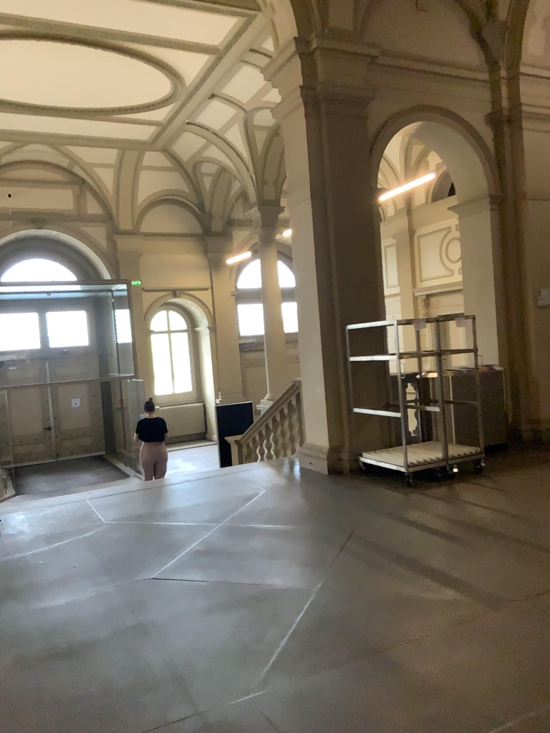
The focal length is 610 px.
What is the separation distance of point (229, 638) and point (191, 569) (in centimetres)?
105

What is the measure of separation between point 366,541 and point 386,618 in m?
1.20

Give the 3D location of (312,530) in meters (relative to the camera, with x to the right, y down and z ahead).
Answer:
(0.28, 1.29, 4.78)

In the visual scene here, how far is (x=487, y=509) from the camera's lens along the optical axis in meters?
4.98

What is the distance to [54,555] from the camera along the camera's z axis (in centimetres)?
462

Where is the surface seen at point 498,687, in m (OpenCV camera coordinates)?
(0.93, 1.35, 2.57)

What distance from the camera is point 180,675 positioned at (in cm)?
283

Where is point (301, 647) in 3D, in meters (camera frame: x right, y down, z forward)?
(0.12, 1.39, 3.00)

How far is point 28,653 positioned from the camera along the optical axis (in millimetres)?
3166

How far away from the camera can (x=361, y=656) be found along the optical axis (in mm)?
2879

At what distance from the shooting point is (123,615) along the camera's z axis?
3523mm

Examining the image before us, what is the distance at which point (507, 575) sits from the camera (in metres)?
3.69

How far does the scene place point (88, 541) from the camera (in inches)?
193

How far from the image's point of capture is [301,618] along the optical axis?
330cm
